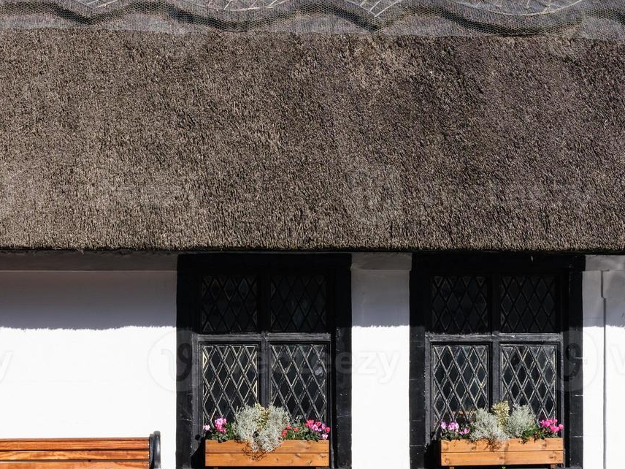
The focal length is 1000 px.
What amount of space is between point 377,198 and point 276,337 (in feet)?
5.08

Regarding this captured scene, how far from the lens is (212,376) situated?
28.7 ft

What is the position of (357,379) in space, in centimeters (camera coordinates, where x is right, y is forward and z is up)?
(39, 886, -127)

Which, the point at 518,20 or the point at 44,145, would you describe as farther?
the point at 518,20

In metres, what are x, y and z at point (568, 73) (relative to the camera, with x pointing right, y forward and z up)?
(2.38, 9.60, 1.51)

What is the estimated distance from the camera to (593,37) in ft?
32.9

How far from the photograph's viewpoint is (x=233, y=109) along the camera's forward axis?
8.88m

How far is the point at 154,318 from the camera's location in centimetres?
864

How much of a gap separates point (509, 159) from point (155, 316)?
3327 millimetres

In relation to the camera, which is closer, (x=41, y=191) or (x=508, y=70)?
(x=41, y=191)

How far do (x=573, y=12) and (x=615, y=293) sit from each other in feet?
9.49

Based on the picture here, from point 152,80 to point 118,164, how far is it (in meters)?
1.12

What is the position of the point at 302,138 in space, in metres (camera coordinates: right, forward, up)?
(-0.09, 8.72, 0.83)

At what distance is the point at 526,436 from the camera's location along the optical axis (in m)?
8.89

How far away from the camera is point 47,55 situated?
9.25 meters

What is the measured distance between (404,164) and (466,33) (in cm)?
203

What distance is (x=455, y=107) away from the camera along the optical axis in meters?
9.13

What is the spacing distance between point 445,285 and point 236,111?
2.42m

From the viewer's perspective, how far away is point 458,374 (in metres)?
9.09

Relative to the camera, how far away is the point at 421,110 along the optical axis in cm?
909
